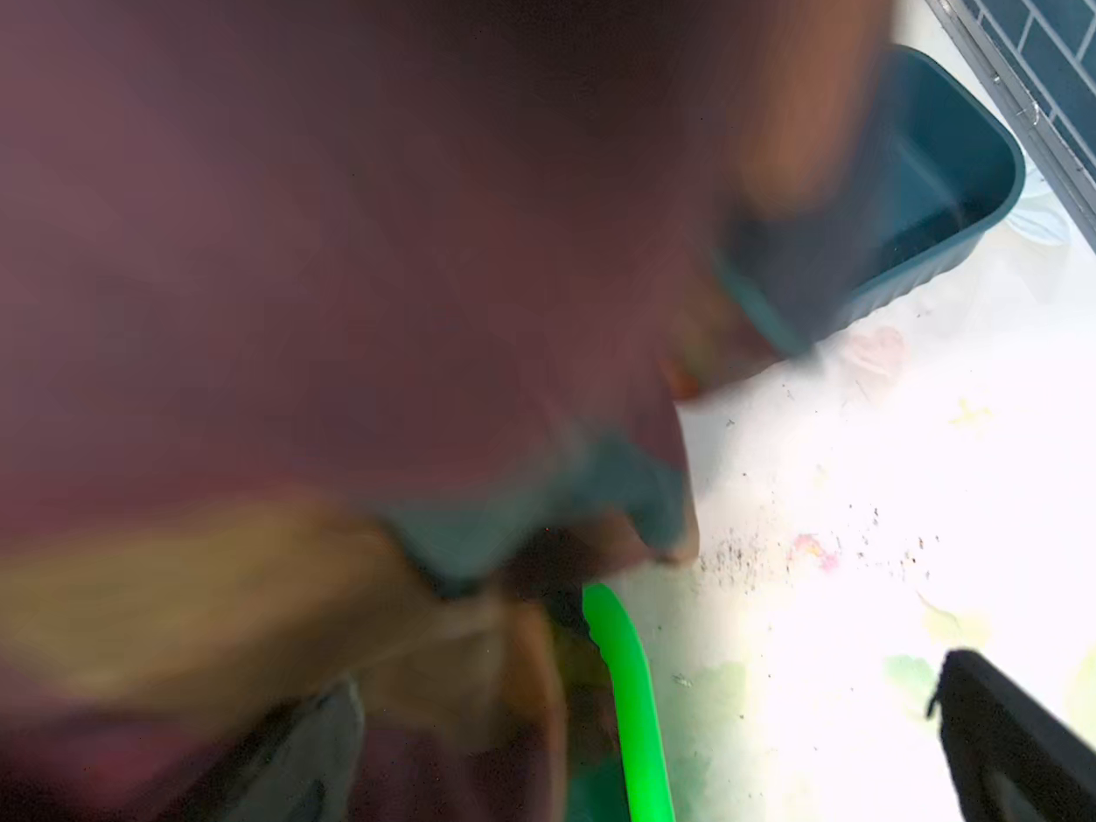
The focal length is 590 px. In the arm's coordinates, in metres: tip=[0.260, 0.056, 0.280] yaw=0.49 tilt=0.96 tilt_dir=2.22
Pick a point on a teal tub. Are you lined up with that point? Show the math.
Teal tub: pixel (942, 191)
Going straight down, the gripper lands at: (749, 678)
Offset right in the picture ~ 0.166 m
Offset up in the picture ~ 0.297 m
Picture right, in the arm's axes = (cos(yaw), sin(yaw)) = (cos(0.49), sin(0.49)) = (0.882, 0.471)
Picture up, in the arm's axes = (-sin(yaw), cos(yaw)) = (-0.471, 0.882)
Move = offset right * picture right + offset up * picture up = 0.166 * (0.882, 0.471) + 0.297 * (-0.471, 0.882) = (0.007, 0.340) m
Goal = tip + move = (0.260, 0.056) + (0.007, 0.340) = (0.267, 0.396) m
Length of the move = sqrt(0.007**2 + 0.340**2) = 0.340 m
Lined up (within 0.02 m)? 0.340 >= 0.02, so no
